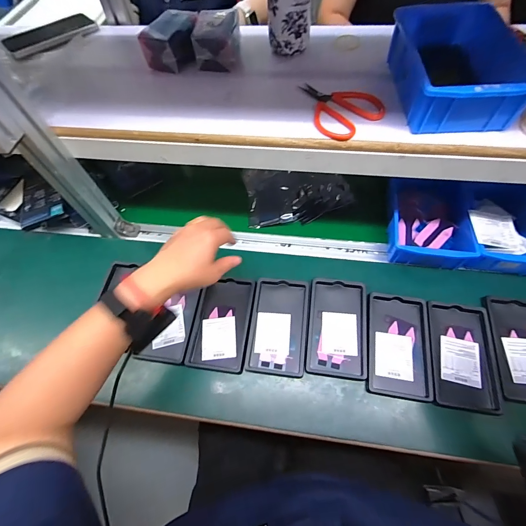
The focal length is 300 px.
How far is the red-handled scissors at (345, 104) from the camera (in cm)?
41.6
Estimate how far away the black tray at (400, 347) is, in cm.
47.7
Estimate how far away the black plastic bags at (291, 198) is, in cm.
62.7
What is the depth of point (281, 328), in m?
0.491
